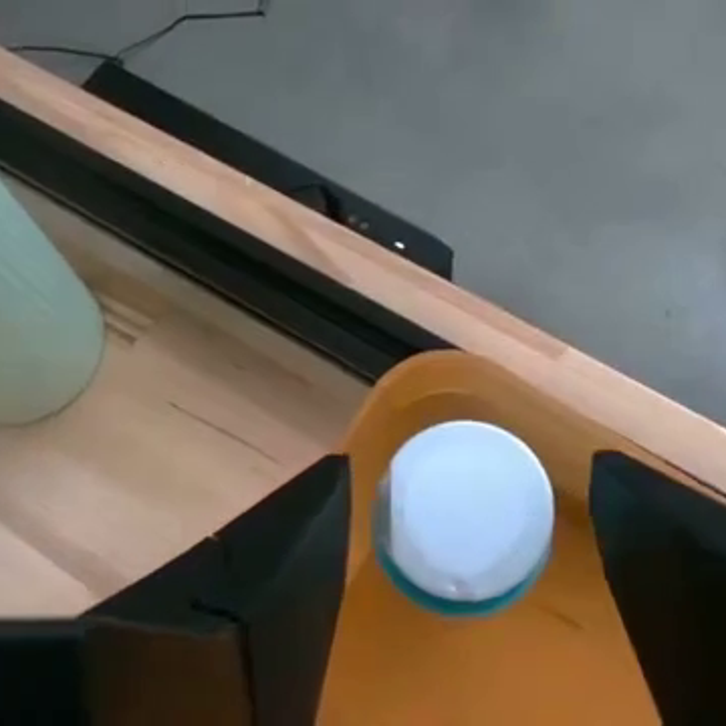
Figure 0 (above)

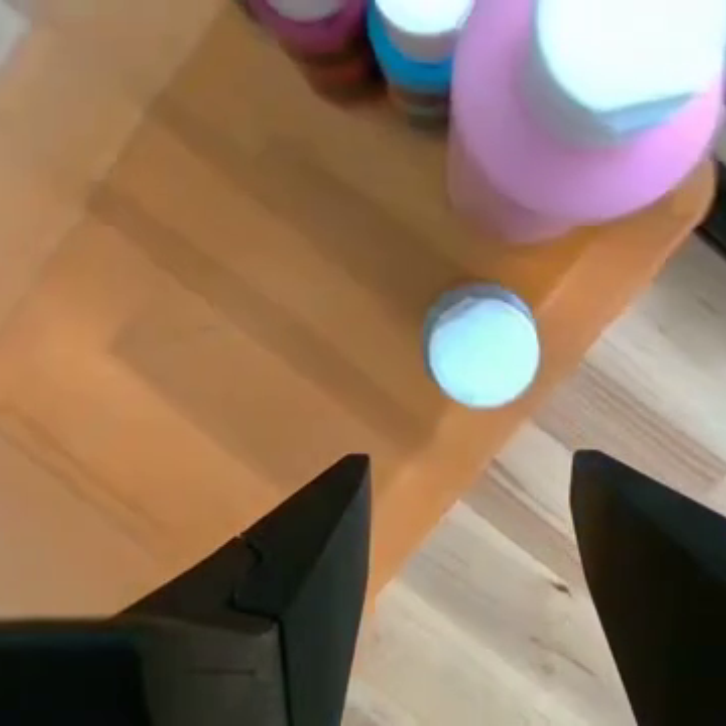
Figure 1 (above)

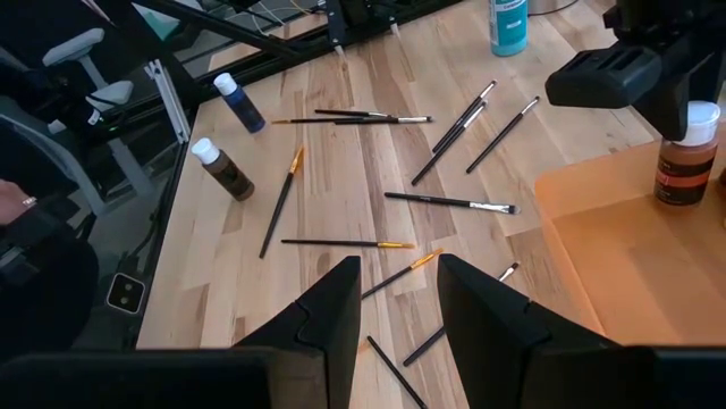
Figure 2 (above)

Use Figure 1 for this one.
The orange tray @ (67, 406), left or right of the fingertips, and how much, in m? 0.157 to the left
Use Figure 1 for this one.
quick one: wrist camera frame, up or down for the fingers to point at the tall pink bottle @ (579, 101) up
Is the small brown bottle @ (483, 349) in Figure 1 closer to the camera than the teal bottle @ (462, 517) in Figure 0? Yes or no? no
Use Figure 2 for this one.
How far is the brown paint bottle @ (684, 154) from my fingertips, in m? 0.293
